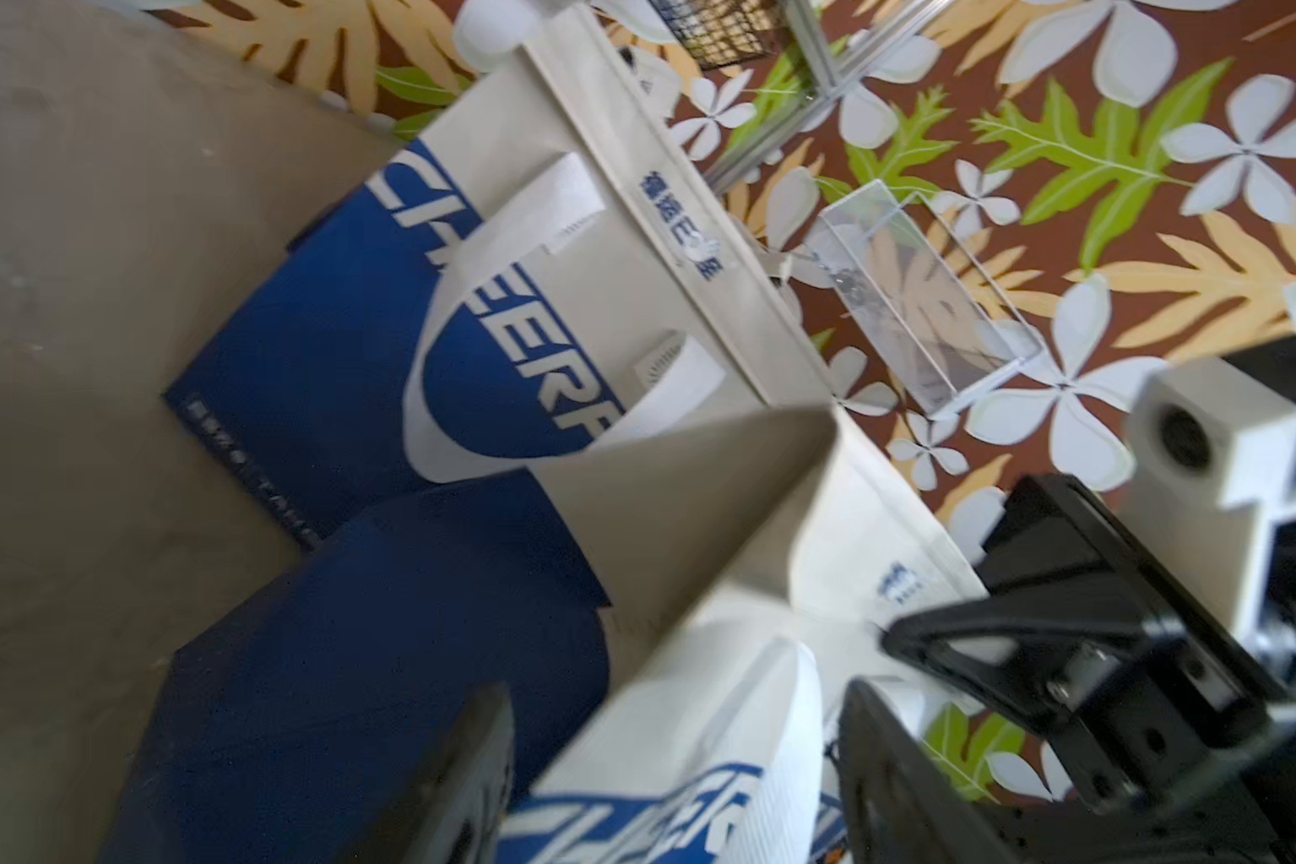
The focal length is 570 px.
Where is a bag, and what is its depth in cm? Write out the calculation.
Position in the image: (527, 300)
Opposite edges: (261, 500), (713, 195)
Apparent span = sqrt((713 - 261)^2 + (500 - 195)^2) = 545 px
True span: about 26.7 cm
Depth = focal length * true span / apparent span = 570 * 26.7 / 545 = 27.9 cm
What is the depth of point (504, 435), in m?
0.272
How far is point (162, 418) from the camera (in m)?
0.282
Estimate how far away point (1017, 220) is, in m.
0.717
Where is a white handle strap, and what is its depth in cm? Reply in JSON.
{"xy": [555, 208], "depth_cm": 23.3}
